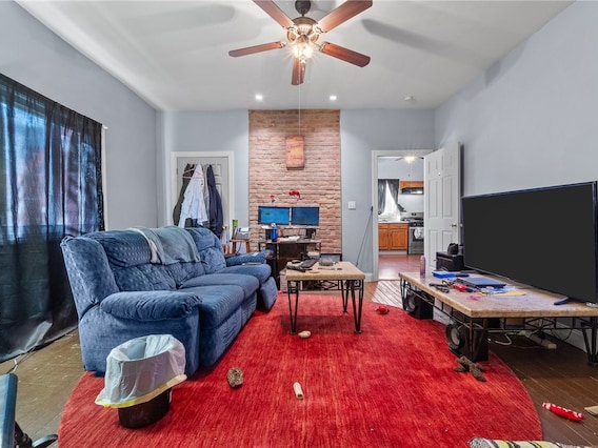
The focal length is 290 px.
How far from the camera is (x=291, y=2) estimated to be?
7.99 feet

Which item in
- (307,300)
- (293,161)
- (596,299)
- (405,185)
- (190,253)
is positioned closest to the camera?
(596,299)

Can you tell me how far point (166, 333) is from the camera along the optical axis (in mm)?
1805

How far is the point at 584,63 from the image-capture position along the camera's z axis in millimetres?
2321

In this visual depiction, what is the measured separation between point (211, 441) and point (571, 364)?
97.4 inches

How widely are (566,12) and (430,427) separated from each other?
3.37 m

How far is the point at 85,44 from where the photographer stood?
9.66 feet

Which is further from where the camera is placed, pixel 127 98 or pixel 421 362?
pixel 127 98

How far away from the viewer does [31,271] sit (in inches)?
92.8

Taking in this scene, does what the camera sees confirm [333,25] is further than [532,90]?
No

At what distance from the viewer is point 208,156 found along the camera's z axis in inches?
193

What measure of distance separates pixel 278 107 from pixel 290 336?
12.1 feet

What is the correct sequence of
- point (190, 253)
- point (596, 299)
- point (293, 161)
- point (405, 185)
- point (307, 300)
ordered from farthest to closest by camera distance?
1. point (405, 185)
2. point (293, 161)
3. point (307, 300)
4. point (190, 253)
5. point (596, 299)

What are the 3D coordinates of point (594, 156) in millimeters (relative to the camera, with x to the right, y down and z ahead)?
(2274, -522, 2266)

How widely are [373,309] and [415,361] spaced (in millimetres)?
1195

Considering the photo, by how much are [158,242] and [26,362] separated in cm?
123

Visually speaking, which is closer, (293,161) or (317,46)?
(317,46)

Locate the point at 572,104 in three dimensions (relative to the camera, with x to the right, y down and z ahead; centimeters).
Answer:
(227, -99, 244)

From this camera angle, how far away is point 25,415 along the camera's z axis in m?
1.53

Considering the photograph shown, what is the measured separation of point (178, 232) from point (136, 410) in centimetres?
181

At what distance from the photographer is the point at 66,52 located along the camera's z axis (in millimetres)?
2887

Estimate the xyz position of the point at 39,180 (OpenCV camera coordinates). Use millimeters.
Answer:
(-2202, -369, 2458)

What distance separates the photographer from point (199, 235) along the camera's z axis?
11.1ft
